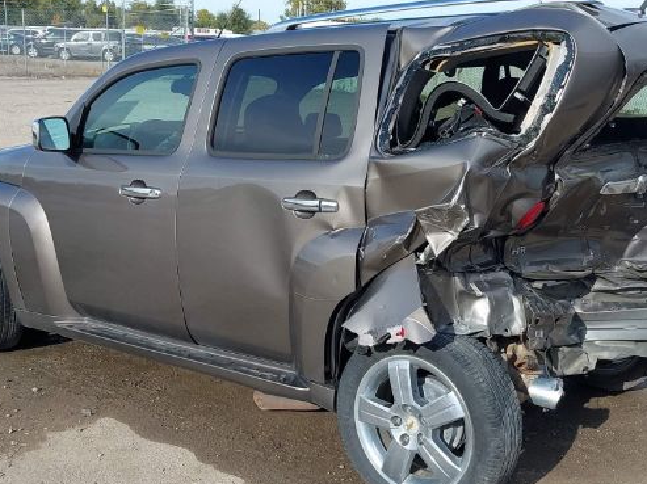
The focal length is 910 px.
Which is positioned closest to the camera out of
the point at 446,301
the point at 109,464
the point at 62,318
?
the point at 446,301

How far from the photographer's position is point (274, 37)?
4366mm

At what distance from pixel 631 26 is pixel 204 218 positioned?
6.83ft

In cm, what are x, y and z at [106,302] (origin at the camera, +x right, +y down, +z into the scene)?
(-115, 32, 488)

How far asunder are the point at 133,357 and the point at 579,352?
2866 mm

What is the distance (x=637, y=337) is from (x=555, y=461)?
2.44 ft

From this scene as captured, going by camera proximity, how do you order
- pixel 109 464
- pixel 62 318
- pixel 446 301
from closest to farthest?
pixel 446 301, pixel 109 464, pixel 62 318

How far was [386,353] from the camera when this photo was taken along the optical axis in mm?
3727

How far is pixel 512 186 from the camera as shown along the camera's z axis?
3527mm

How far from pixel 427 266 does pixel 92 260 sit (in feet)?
6.83

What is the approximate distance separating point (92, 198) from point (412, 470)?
221 cm

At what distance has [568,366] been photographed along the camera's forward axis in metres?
4.00

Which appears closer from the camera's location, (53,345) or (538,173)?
(538,173)

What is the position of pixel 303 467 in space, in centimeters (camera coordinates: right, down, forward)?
(-9, 105, 421)

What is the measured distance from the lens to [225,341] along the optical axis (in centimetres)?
441

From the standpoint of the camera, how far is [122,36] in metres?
36.1

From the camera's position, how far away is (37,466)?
13.9 ft

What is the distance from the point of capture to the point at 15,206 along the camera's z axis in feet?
17.1

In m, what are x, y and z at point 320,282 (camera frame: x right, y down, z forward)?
(-0.01, 0.17, 3.82)

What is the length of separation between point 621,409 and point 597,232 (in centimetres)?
118

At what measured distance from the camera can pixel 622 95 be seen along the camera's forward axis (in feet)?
11.7

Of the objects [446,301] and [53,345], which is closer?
[446,301]

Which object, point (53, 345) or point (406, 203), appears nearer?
point (406, 203)
